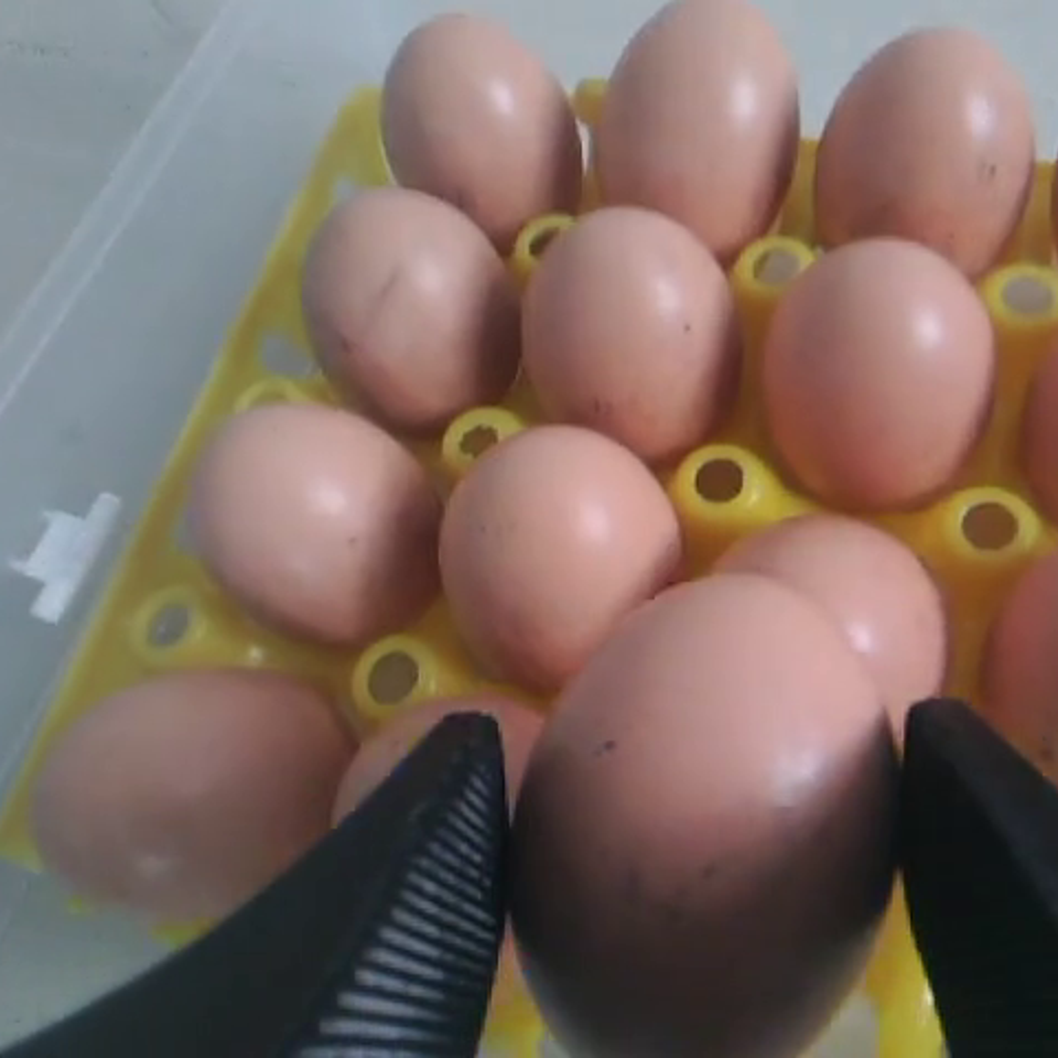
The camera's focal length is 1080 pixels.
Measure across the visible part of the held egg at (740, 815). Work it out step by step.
True size ≈ 3.8 cm
Opposite edges: (516, 815), (895, 815)
Size in the image = 895 − 516 = 379 px
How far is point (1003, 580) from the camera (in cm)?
17.7
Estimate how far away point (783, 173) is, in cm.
22.0
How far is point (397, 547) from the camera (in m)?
0.20
